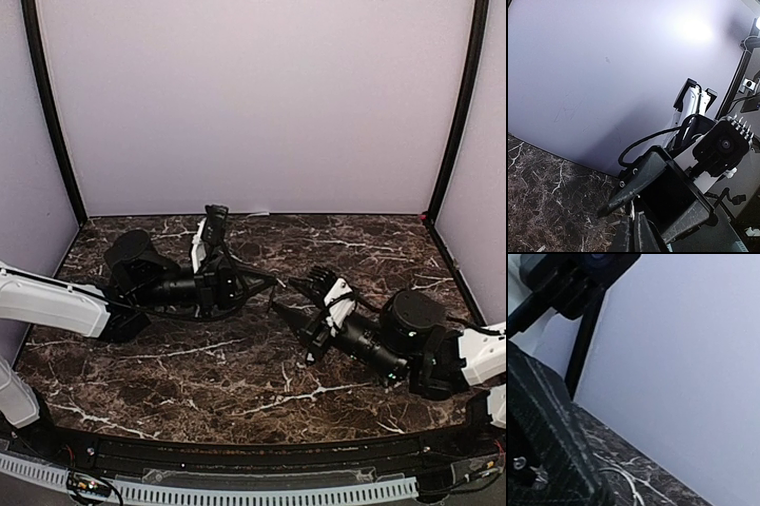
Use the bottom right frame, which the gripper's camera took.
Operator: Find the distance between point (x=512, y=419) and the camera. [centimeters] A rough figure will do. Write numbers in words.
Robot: Twelve centimetres.
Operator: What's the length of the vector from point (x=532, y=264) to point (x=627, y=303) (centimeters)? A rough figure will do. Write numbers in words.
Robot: Seventy-four centimetres.
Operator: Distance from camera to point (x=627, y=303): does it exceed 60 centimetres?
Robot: Yes.
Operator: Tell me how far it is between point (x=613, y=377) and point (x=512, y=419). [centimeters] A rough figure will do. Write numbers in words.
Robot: Seventy-five centimetres.
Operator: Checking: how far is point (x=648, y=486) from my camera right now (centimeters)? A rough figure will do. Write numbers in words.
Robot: Sixty-five centimetres.
